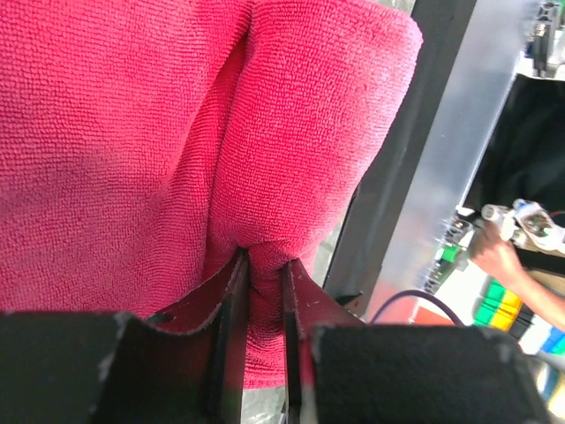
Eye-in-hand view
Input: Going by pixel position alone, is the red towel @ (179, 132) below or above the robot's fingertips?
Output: above
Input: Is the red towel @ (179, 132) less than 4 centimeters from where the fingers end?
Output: no
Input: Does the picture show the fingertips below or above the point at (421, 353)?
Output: above
